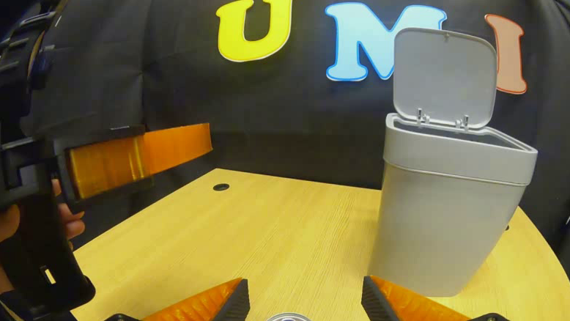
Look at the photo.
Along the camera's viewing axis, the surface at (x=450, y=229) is 230 mm out.
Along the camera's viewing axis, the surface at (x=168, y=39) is 729 mm out.
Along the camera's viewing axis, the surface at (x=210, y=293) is 113 mm out.
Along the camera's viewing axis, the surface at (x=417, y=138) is 223 mm out.
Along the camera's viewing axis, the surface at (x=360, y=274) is 356 mm out.
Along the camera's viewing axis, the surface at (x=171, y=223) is 533 mm out.
